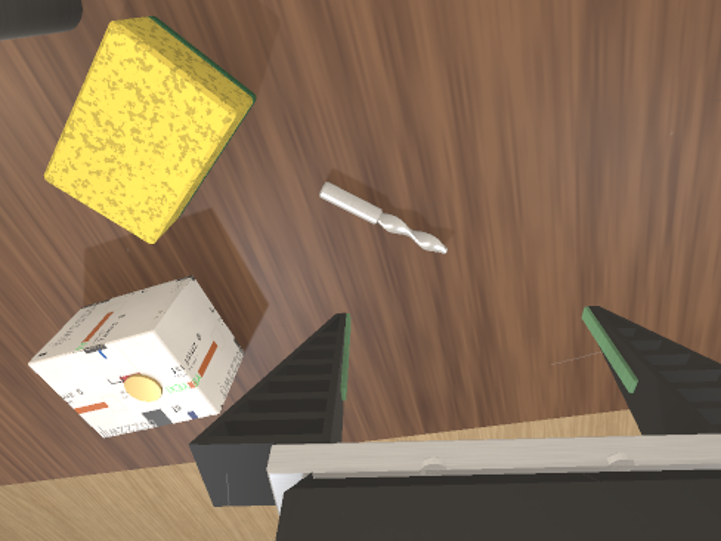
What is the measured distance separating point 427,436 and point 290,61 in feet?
4.953

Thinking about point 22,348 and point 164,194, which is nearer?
point 164,194

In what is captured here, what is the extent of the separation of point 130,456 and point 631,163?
0.457 meters

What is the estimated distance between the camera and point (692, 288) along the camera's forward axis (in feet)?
0.884

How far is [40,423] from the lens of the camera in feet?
1.285

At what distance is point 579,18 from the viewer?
0.192 metres

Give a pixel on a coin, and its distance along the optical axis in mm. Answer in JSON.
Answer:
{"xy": [144, 388], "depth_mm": 269}

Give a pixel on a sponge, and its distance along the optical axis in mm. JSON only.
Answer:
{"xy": [147, 126], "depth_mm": 199}

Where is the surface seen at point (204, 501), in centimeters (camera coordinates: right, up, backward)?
(-63.9, -94.6, -186.1)

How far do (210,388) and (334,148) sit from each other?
0.167 meters

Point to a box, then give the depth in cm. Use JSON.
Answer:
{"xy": [144, 343], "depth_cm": 25.1}

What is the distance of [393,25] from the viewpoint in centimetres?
20.0

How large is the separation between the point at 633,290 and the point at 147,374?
11.96 inches

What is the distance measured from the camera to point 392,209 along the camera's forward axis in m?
0.253

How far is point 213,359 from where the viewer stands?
289mm

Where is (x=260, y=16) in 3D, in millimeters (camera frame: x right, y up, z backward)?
(-47, 120, -202)

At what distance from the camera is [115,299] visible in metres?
0.302

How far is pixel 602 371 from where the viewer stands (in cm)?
31.4
